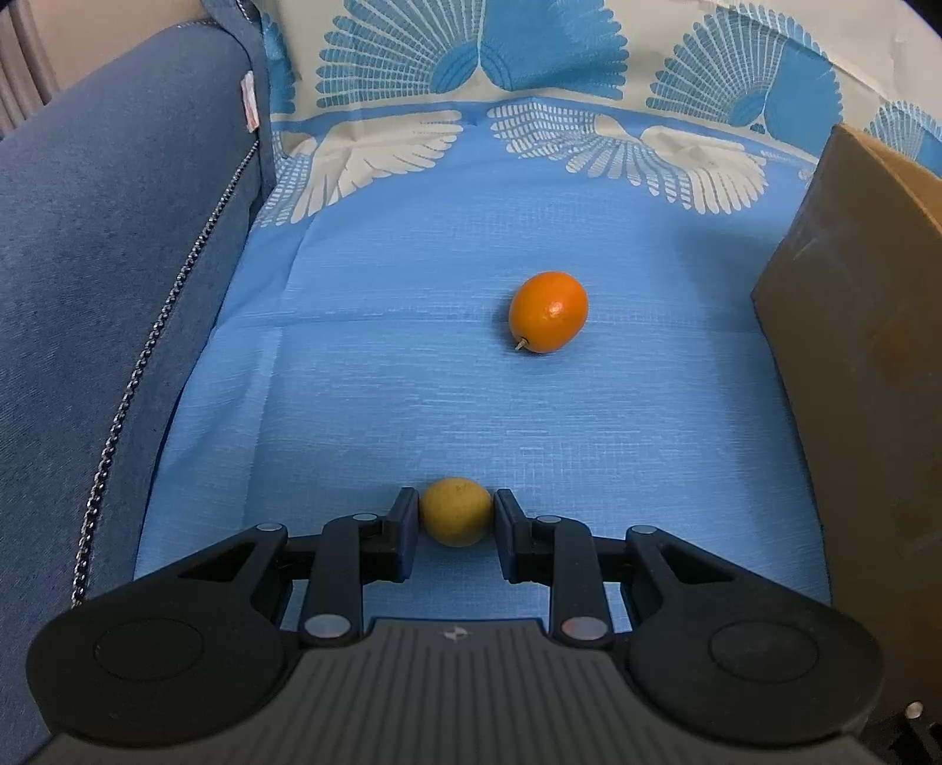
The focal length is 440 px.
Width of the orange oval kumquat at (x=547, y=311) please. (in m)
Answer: roughly 0.039 metres
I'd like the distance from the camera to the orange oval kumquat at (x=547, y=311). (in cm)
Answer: roughly 19.7 centimetres
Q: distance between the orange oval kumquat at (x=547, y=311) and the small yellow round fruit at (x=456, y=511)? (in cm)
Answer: roughly 10.4 centimetres
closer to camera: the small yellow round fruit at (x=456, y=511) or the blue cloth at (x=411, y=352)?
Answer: the small yellow round fruit
